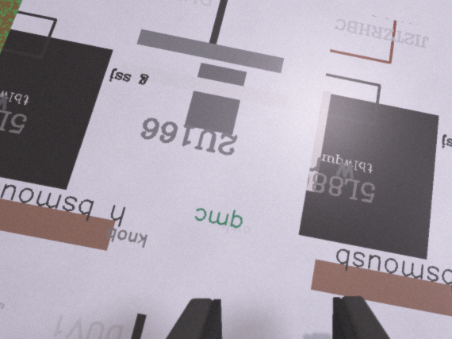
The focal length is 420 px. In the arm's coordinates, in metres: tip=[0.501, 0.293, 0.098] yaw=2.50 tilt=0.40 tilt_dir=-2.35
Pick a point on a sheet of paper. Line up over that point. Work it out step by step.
Sheet of paper: pixel (288, 161)
Going straight down, the gripper lands at: (273, 321)
Offset right in the image ~ 0.005 m
Offset up in the image ~ 0.049 m
Image right, in the arm's axes = (cos(yaw), sin(yaw)) = (cos(2.50), sin(2.50)) = (-0.801, 0.598)
Image up, in the arm's axes = (-sin(yaw), cos(yaw)) = (-0.598, -0.801)
Move = offset right * image right + offset up * image up = 0.005 * (-0.801, 0.598) + 0.049 * (-0.598, -0.801) = (-0.033, -0.036) m
Goal = tip + move = (0.501, 0.293) + (-0.033, -0.036) = (0.468, 0.257) m
Length of the move = sqrt((-0.033)**2 + (-0.036)**2) = 0.049 m
Lined up already (within 0.02 m)? 0.049 >= 0.02, so no
